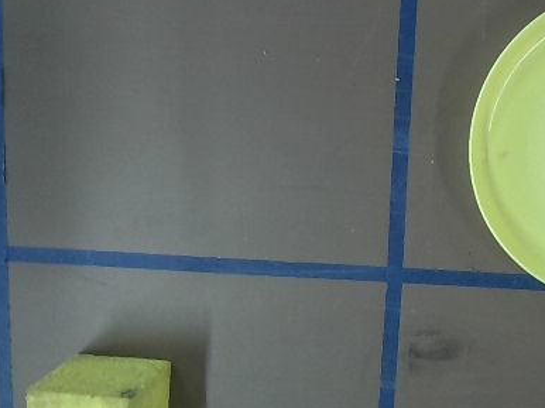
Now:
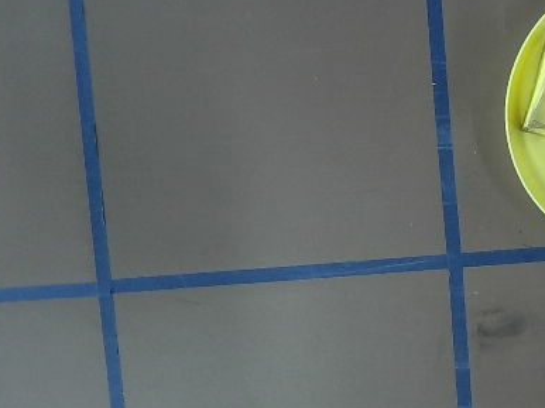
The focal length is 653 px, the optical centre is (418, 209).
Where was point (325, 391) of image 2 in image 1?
[236, 395]
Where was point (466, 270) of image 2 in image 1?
[406, 286]
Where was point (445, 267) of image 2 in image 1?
[383, 280]
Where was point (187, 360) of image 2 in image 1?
[86, 344]
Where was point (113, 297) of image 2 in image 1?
[8, 265]
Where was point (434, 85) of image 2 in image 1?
[397, 81]
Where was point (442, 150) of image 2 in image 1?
[397, 154]
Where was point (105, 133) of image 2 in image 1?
[14, 80]
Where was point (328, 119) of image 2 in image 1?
[274, 101]
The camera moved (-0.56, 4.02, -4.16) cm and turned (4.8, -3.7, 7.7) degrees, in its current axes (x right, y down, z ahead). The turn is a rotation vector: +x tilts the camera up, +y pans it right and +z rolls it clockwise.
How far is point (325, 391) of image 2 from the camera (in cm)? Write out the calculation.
Match in image 1: (236, 395)
Lens distortion: small
Corrected for the turn = (236, 395) rotated by (-4.8, 3.7, -7.7) degrees = (306, 473)
Shift in y = 473 - 391 = 82 px
Pixels from centre = 473 - 209 = 264 px
Depth = (focal length * move down - pixels from centre * move ahead) / shift = (653 * 4.02 - 264 * (-4.16)) / 82 = (2625.06 - (-1098.24)) / 82 = 3723.3 / 82 = 45.4 cm
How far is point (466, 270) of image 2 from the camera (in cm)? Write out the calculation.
Match in image 1: (406, 286)
Lens distortion: small
Corrected for the turn = (406, 286) rotated by (-4.8, 3.7, -7.7) degrees = (463, 340)
Shift in y = 340 - 270 = 70 px
Pixels from centre = 340 - 209 = 131 px
Depth = (focal length * move down - pixels from centre * move ahead) / shift = (653 * 4.02 - 131 * (-4.16)) / 70 = (2625.06 - (-544.96)) / 70 = 3170.02 / 70 = 45.3 cm
